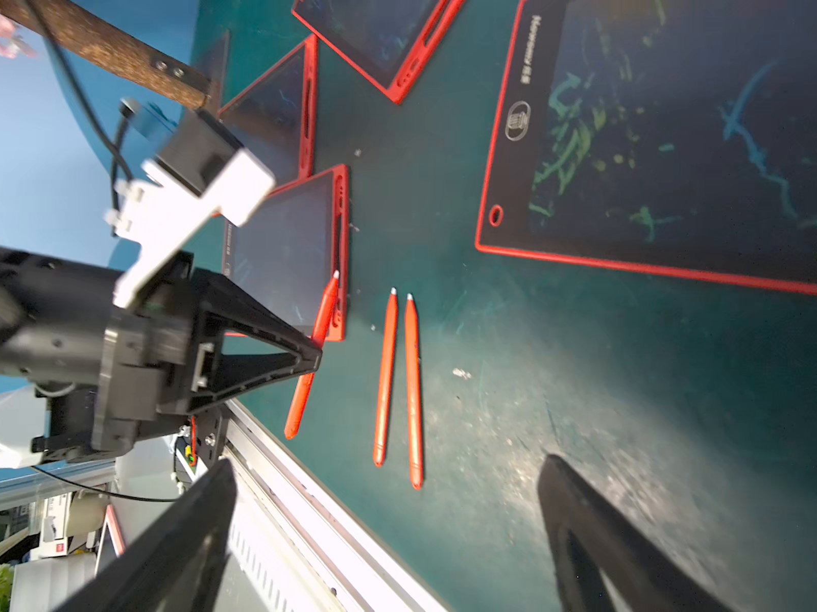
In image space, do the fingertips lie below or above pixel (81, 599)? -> Above.
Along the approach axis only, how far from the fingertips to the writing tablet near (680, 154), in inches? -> Approx. 3.9in.
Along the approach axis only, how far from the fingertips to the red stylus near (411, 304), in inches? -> Approx. 5.9in.
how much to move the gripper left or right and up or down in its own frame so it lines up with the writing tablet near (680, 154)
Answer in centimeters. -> Right 13.3cm, up 6.8cm.
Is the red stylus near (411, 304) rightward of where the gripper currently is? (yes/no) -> Yes.
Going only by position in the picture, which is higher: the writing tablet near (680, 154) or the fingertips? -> The writing tablet near (680, 154).
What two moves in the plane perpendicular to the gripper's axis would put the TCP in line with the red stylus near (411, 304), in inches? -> Right 0.8in, down 1.2in.
